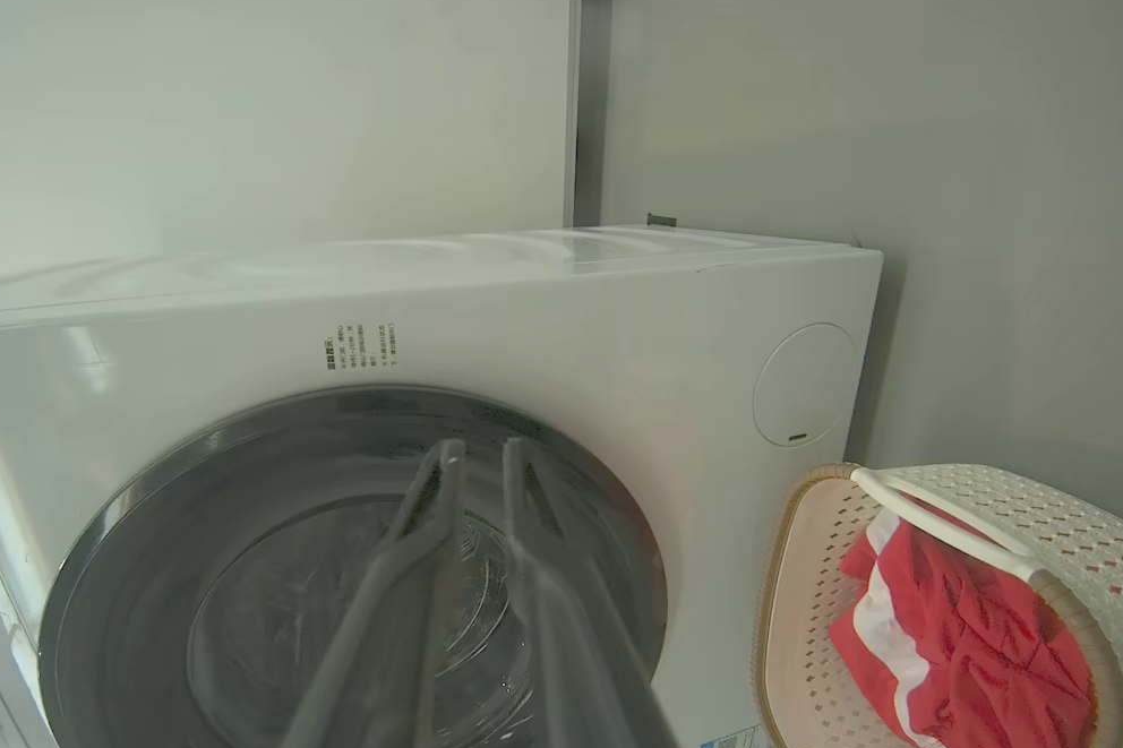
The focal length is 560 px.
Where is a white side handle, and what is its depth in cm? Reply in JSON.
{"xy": [1002, 550], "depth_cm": 26.8}
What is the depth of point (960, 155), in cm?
41.4
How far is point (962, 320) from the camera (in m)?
0.431
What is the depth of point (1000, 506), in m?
0.318
